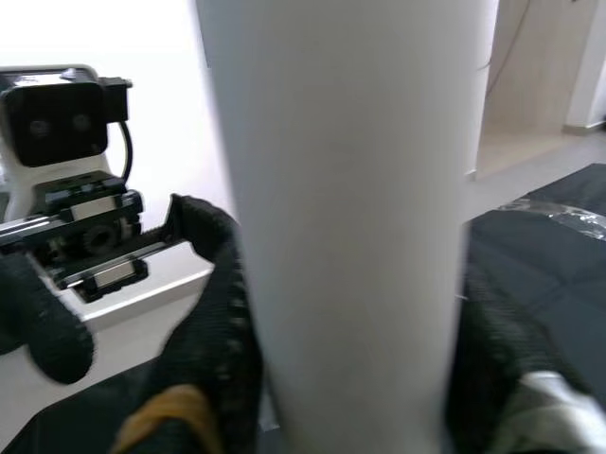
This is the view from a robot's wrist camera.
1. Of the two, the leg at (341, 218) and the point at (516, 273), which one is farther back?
Probably the point at (516, 273).
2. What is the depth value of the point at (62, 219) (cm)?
Roughly 18.2 centimetres from the viewpoint.
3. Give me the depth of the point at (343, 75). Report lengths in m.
Approximately 0.056 metres.
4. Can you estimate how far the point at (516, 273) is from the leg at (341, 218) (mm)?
Just about 391 millimetres.
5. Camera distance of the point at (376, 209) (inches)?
I'd say 2.3 inches.
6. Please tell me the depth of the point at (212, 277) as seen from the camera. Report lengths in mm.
Somewhere near 70 millimetres.
